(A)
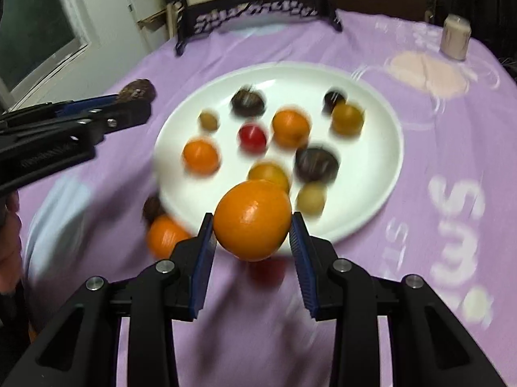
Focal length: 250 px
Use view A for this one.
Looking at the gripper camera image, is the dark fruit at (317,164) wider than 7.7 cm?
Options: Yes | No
No
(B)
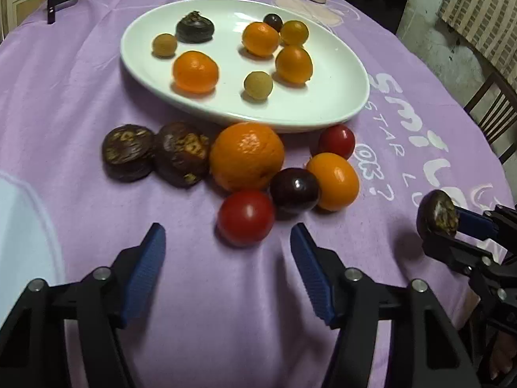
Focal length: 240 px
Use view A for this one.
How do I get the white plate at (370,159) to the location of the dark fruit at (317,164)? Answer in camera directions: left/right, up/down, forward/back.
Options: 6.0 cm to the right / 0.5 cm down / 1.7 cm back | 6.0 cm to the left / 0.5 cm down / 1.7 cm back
6.0 cm to the left / 0.5 cm down / 1.7 cm back
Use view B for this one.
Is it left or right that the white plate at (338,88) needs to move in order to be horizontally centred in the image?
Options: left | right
left
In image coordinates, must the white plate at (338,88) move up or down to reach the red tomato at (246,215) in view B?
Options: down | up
down
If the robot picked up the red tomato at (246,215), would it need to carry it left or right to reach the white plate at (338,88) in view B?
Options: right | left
right
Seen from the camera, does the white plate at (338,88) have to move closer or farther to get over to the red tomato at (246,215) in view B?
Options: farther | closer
closer
